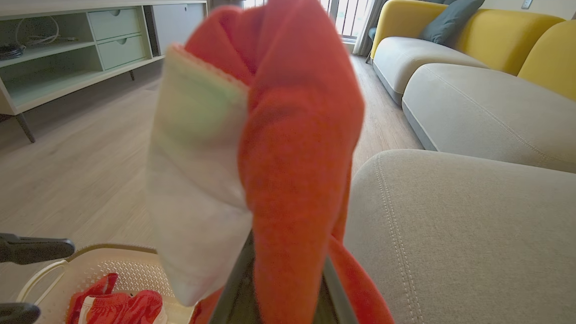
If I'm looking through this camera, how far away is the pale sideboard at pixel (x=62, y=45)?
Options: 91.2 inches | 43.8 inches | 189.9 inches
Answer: 43.8 inches
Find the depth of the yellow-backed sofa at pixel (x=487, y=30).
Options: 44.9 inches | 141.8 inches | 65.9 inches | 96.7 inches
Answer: 65.9 inches
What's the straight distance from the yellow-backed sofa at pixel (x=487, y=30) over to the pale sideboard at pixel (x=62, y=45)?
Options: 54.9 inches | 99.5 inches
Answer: 99.5 inches
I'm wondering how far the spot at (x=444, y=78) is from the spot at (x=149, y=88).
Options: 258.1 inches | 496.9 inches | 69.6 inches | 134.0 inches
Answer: 69.6 inches
